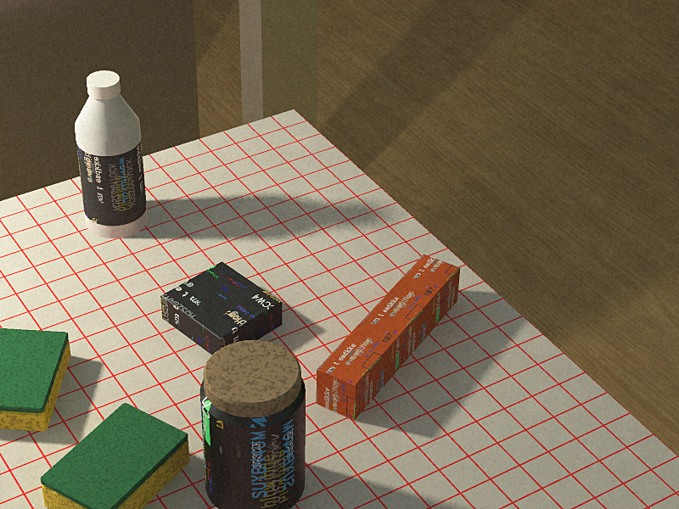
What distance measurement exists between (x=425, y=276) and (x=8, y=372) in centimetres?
37.4

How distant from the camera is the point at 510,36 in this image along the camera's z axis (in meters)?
3.628

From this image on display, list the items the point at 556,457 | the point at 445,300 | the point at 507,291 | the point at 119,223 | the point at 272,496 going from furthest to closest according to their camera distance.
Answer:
the point at 507,291 → the point at 119,223 → the point at 445,300 → the point at 556,457 → the point at 272,496

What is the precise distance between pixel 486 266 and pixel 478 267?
0.058ft

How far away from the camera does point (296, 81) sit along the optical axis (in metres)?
2.781

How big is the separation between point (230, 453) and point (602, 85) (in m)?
2.548

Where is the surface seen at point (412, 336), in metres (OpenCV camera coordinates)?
(0.064, 0.072, 1.255)

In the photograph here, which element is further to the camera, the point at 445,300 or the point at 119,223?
the point at 119,223

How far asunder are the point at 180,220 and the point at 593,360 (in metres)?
1.416

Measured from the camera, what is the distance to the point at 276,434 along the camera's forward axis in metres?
1.056

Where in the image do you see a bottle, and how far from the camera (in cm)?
(110, 160), 133.9 cm

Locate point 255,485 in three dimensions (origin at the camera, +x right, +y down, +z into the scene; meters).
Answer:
(-0.063, 0.174, 1.082)

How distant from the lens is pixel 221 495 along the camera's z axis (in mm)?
1100

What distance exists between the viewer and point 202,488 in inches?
44.83

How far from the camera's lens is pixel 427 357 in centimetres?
126.6

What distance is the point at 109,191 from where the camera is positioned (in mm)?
1360

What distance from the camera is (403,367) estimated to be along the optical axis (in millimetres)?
1255

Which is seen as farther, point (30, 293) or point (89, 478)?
point (30, 293)
